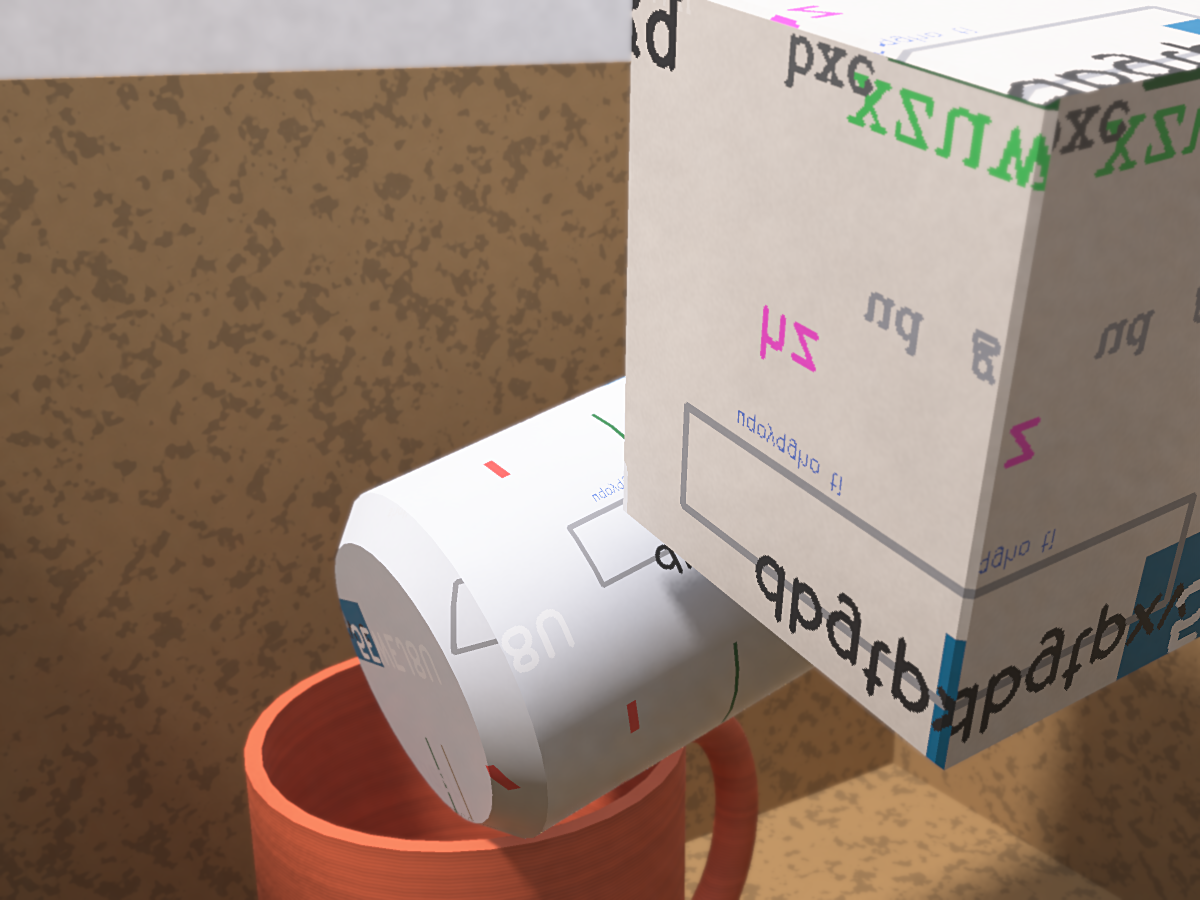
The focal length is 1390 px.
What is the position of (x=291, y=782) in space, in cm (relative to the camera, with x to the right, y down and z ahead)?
(-6.1, 6.5, 27.4)

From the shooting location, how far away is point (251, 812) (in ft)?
0.811

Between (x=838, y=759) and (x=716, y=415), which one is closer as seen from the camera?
(x=716, y=415)

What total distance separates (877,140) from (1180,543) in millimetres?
64

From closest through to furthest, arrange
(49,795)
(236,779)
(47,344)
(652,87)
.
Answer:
(652,87), (47,344), (49,795), (236,779)

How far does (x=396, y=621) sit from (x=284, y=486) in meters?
0.102

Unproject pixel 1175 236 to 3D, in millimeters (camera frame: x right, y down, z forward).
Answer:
(56, -21, 135)

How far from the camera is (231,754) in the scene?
0.315 metres

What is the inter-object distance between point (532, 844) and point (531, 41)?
88.48 inches

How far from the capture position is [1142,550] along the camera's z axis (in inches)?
6.24

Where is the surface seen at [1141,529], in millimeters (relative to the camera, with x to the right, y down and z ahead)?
(61, 9, 156)

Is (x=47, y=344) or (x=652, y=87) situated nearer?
(x=652, y=87)

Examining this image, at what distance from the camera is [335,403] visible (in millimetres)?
308

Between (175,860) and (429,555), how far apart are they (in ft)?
0.503

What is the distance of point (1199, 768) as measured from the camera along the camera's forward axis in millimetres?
344

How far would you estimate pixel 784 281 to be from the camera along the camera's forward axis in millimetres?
154

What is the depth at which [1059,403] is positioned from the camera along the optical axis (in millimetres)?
137

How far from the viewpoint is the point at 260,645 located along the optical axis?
31.3 cm

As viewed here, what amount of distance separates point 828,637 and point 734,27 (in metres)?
0.071

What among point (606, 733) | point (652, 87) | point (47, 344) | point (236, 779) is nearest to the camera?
point (652, 87)

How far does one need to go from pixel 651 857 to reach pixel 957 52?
157 millimetres

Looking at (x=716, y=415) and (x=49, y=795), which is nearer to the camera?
(x=716, y=415)

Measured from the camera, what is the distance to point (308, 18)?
2.372 metres
